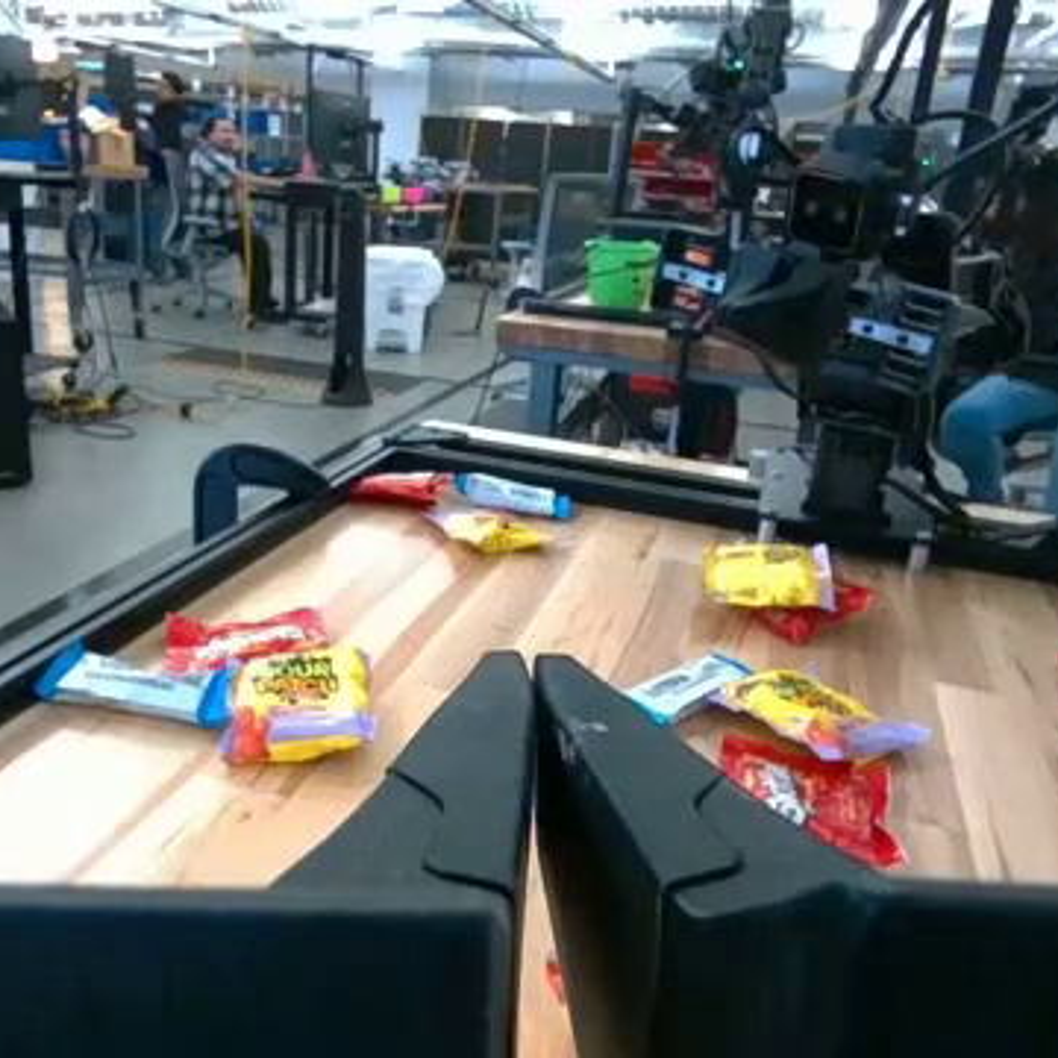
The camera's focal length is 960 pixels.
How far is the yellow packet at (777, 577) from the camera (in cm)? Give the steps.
True size ≈ 7.6 cm
Edge pixels: (706, 577), (833, 577)
Apparent size = 833 − 706 = 127 px
Depth = focal length × true size ÷ apparent size = 960 × 7.6 ÷ 127 = 57.4 cm
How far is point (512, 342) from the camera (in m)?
1.84
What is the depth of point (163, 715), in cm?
43.7
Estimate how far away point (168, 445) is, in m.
3.90
